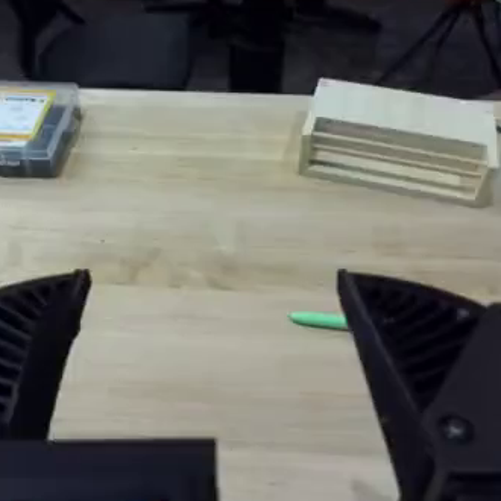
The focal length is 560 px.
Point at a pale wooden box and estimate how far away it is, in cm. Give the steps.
Pixel: (400, 138)
Edges: (302, 127), (499, 157)
Span in pixels = √((499 − 302)² + (157 − 127)²) = 199 px
True span ≈ 18.5 cm
Depth = focal length × true span / span in pixels = 560 × 18.5 / 199 = 52.1 cm
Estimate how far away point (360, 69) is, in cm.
251.8
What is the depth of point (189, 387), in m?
0.407
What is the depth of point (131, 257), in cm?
49.7
